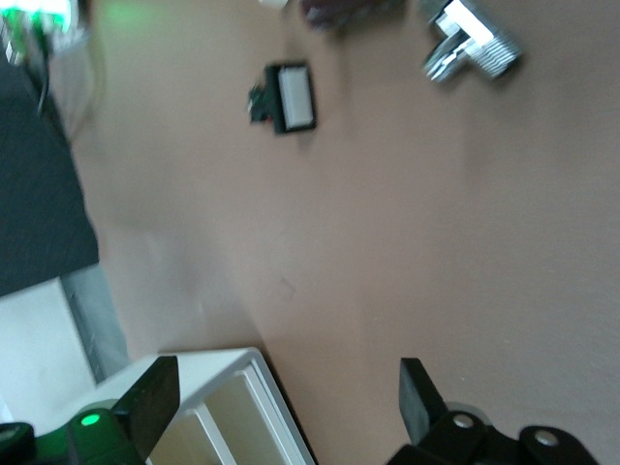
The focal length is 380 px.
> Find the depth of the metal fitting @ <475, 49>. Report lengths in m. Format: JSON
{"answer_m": 0.191}
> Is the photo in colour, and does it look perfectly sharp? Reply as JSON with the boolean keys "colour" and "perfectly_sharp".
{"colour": true, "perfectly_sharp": false}
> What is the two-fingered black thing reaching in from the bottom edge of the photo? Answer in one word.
Gripper
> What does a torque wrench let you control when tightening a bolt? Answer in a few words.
The tightening torque applied
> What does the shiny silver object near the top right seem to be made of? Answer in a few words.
Shiny metal
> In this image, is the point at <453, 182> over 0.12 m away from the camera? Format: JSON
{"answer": true}
